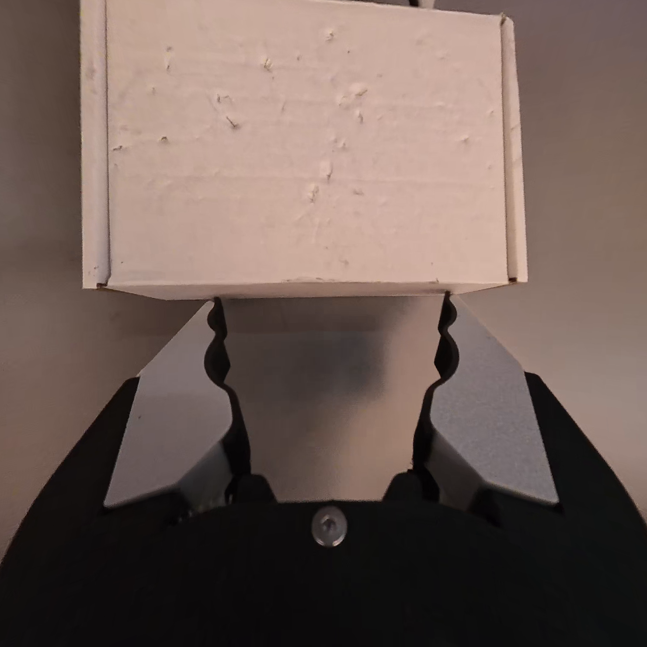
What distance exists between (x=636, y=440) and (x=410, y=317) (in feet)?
0.528

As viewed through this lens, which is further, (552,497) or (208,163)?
(208,163)

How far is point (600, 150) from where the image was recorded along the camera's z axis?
0.563ft

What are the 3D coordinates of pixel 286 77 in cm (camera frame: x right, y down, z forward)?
(-1.3, -8.8, 10.5)

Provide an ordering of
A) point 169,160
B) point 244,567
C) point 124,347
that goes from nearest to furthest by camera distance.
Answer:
point 244,567
point 169,160
point 124,347

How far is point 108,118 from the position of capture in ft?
0.332

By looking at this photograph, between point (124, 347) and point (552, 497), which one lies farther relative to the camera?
point (124, 347)

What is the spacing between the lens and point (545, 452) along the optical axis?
0.064 m

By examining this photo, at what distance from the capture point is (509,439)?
0.067m

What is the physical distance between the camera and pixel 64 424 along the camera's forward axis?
5.95 inches

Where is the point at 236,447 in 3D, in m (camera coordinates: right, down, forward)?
(-0.021, 0.030, 0.074)

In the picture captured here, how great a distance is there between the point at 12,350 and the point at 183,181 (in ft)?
0.417

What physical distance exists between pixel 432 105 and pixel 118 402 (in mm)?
143

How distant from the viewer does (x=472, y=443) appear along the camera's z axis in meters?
0.067

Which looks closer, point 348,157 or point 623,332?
point 348,157

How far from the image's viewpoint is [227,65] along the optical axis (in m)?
0.103

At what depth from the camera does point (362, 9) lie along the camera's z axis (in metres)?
0.107

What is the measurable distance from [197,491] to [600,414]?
222mm

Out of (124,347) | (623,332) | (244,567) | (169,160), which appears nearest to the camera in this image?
(244,567)

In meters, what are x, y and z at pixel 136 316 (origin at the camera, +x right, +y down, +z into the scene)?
(-0.094, -0.004, 0.153)

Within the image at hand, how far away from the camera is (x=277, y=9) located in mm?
104

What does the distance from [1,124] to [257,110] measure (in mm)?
140

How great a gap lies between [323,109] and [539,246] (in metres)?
0.146
